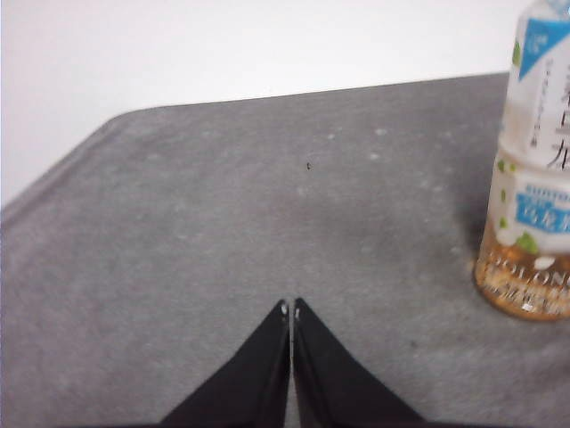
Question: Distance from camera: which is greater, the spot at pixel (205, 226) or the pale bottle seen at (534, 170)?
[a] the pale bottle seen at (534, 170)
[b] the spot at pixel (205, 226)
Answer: b

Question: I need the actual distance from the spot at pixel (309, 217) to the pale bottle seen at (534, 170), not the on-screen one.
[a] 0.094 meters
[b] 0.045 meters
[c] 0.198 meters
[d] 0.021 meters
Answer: c

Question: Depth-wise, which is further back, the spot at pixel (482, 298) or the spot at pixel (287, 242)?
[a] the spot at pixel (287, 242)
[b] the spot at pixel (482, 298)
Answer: a

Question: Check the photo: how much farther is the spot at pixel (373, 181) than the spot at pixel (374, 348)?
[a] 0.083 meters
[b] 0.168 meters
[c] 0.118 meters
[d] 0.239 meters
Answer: b

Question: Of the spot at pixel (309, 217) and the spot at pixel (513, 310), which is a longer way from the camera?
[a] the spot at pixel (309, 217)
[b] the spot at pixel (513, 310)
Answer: a

